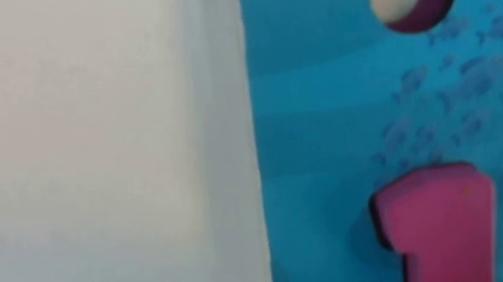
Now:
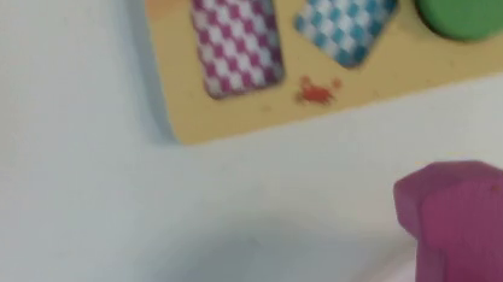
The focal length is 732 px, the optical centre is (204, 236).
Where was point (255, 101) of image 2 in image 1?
out of view
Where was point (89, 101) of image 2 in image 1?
out of view
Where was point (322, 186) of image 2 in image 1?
out of view
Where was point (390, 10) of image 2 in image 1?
out of view
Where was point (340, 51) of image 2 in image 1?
out of view
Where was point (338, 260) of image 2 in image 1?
out of view
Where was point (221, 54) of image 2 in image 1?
out of view
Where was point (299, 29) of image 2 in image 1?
out of view
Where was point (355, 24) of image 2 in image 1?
out of view
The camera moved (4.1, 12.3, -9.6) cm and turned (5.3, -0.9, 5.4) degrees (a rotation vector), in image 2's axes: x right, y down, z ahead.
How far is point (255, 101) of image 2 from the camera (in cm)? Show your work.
Same point in image 1: out of view, so can't triangulate
Depth by eye ≈ 22.3 cm
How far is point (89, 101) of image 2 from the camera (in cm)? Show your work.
Same point in image 1: out of view, so can't triangulate
Depth by eye ≈ 22.6 cm
